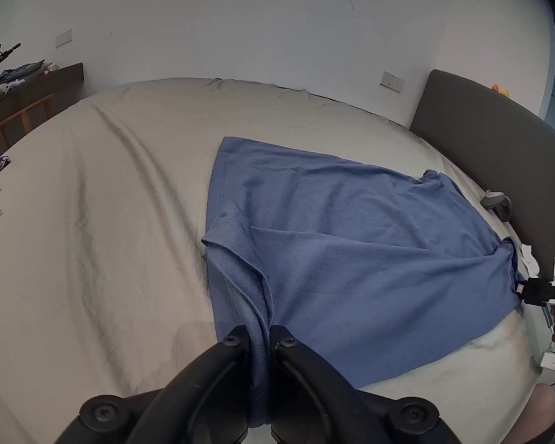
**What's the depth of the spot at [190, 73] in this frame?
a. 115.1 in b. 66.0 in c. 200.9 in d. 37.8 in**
d. 37.8 in

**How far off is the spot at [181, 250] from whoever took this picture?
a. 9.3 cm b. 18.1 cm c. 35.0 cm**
b. 18.1 cm

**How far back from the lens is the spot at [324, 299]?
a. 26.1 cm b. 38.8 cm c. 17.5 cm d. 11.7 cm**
c. 17.5 cm

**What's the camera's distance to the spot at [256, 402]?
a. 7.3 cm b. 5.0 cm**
a. 7.3 cm

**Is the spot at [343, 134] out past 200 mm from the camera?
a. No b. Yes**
b. Yes

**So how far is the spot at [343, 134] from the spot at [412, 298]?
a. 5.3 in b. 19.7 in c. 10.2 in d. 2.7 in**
b. 19.7 in

